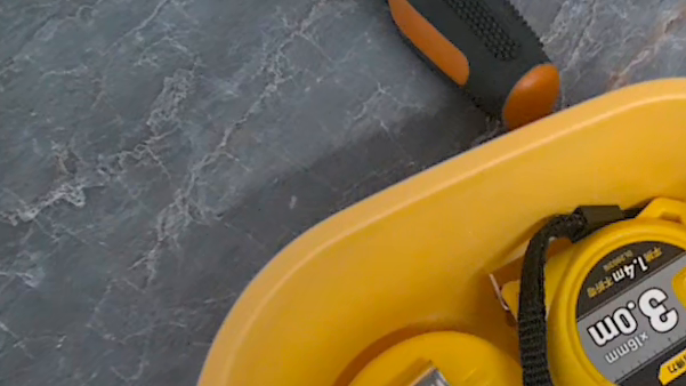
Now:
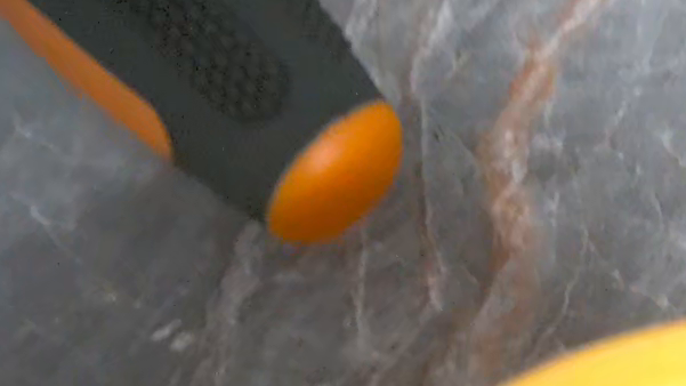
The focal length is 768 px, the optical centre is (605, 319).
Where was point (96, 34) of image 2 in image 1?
[448, 27]
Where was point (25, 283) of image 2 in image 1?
[374, 153]
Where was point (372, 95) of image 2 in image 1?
[551, 61]
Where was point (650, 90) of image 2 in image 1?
hidden
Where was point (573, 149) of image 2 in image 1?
hidden
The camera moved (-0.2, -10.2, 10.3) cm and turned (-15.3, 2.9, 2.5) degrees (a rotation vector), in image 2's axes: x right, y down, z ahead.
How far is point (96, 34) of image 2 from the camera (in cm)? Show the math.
In image 1: (448, 27)
Lens distortion: small, but non-square pixels can throw off triangulation
Estimated depth ≈ 9.0 cm
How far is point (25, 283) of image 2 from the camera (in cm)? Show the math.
In image 1: (374, 153)
Lens distortion: small, but non-square pixels can throw off triangulation
Estimated depth ≈ 11.4 cm
